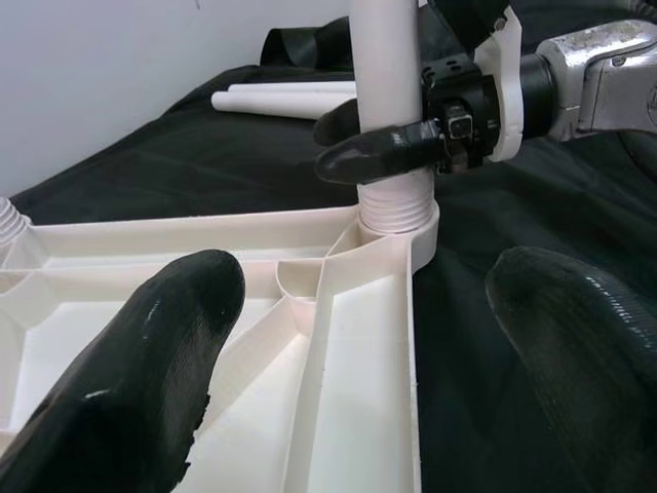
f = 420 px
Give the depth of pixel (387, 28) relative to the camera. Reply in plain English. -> Pixel (387, 28) lies at roughly 21.1 centimeters from the camera.
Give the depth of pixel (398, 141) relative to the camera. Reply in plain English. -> Pixel (398, 141) lies at roughly 22.2 centimeters from the camera.
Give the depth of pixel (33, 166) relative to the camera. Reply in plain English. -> Pixel (33, 166) lies at roughly 51.3 centimeters from the camera.
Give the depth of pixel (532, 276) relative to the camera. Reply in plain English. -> Pixel (532, 276) lies at roughly 8.3 centimeters from the camera.
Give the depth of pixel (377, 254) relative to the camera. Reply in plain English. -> Pixel (377, 254) lies at roughly 24.9 centimeters from the camera.
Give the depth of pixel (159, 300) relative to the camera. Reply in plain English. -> Pixel (159, 300) lies at roughly 7.1 centimeters from the camera.
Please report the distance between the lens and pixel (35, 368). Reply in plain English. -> In this image, the depth of pixel (35, 368) is roughly 24.5 centimeters.
